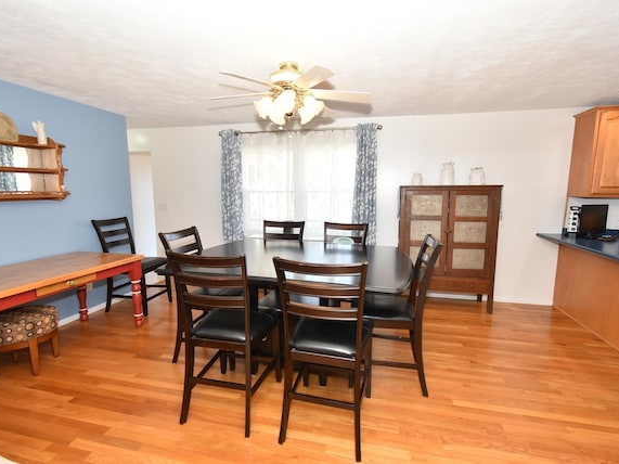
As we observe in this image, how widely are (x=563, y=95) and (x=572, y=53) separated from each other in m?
1.16

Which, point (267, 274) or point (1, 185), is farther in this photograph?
point (1, 185)

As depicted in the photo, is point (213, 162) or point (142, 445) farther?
point (213, 162)

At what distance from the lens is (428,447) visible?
67.9 inches

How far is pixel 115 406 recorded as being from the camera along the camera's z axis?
2.07 meters

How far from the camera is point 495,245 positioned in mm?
3437

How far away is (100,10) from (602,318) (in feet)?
14.8

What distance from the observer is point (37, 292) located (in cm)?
227

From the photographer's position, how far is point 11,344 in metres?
2.32

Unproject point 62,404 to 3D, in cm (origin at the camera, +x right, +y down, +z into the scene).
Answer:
(-162, 113, 209)

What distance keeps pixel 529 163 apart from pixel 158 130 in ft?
16.2

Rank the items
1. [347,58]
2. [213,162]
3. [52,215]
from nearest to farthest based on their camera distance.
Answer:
1. [347,58]
2. [52,215]
3. [213,162]

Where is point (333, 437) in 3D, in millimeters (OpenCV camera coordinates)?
(138, 1187, 1812)

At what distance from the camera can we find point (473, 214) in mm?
3477

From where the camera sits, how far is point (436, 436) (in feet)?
5.90

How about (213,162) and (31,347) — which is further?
(213,162)

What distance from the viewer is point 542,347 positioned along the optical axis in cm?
277

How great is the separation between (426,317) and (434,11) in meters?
2.86

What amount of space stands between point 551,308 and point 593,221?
1.09 meters

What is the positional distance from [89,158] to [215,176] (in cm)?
150

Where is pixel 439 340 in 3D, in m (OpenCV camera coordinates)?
(1.21, 1.01, 2.90)

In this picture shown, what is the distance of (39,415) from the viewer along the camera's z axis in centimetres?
199

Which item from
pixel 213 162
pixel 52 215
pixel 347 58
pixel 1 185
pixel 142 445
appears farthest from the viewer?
pixel 213 162
